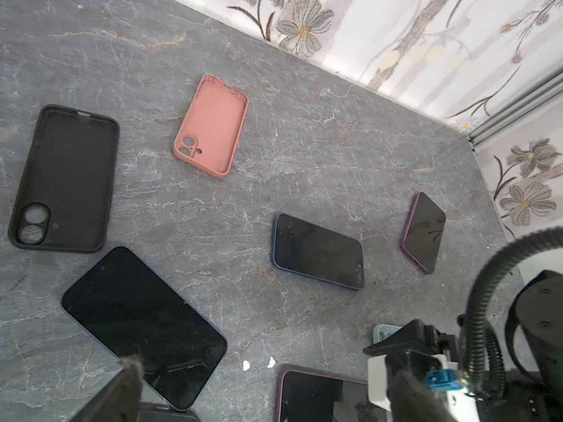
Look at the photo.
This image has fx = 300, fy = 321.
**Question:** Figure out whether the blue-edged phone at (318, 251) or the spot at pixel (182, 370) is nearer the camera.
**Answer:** spot at pixel (182, 370)

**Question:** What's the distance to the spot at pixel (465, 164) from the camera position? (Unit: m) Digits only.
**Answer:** 0.746

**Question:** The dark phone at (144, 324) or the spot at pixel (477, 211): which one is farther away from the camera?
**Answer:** spot at pixel (477, 211)

